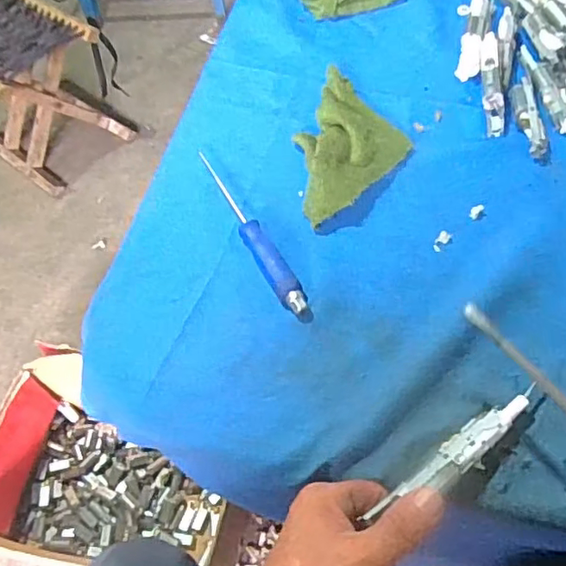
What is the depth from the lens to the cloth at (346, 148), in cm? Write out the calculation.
Edge pixels: (309, 223), (402, 131)
Real size parallel to the image plane ≈ 11.5 cm
Apparent size = √((402 − 309)² + (223 − 131)²) = 131 px
Focal length ≈ 570 px
Depth = focal length × real size ÷ apparent size = 570 × 11.5 ÷ 131 = 50.0 cm
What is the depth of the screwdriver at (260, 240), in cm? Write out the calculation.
Edge pixels: (199, 151), (311, 321)
Real size parallel to the image plane ≈ 16.5 cm
Apparent size = √((311 − 199)² + (321 − 151)²) = 204 px
Depth = focal length × real size ÷ apparent size = 570 × 16.5 ÷ 204 = 46.1 cm
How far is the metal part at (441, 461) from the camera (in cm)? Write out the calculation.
Edge pixels: (358, 523), (534, 383)
Real size parallel to the image plane ≈ 13.7 cm
Apparent size = √((534 − 358)² + (523 − 383)²) = 225 px
Depth = focal length × real size ÷ apparent size = 570 × 13.7 ÷ 225 = 34.7 cm
